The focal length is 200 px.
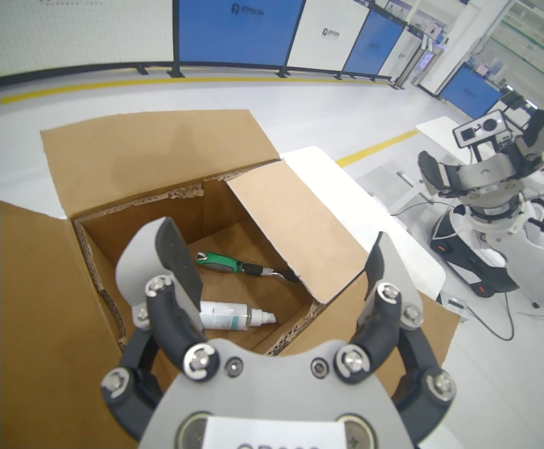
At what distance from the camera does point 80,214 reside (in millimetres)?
207

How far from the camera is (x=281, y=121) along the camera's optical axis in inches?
82.11

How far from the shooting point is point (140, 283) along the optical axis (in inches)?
3.03

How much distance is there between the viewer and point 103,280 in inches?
7.71

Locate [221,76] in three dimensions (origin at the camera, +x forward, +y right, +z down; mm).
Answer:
(2270, -640, -1713)

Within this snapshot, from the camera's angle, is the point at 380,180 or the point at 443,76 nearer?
the point at 380,180

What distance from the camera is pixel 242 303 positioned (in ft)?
1.088

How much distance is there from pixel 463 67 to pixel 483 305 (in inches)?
263.78

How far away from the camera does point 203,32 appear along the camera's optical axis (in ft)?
6.076

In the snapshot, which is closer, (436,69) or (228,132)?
(228,132)

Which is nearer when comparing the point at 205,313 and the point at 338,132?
the point at 205,313

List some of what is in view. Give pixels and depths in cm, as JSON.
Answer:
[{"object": "white spray bottle", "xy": [231, 317], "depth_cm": 30.6}, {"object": "green-handled screwdriver", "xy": [224, 264], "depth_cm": 36.7}]

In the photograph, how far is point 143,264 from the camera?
3.08 inches

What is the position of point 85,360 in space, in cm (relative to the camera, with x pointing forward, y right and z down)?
(13.3, -13.7, 9.6)

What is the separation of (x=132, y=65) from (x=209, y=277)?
2369mm

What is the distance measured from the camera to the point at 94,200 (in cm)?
21.4

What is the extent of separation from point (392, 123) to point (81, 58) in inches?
146.78

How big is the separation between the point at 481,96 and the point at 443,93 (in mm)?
955
